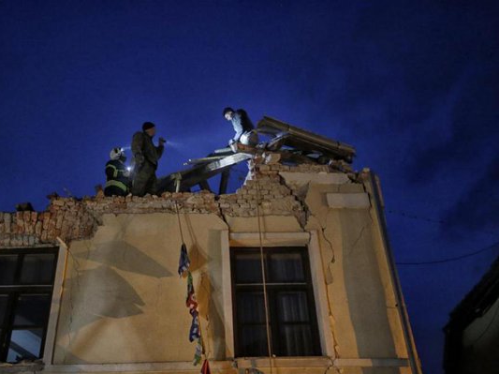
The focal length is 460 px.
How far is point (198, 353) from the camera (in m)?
6.119
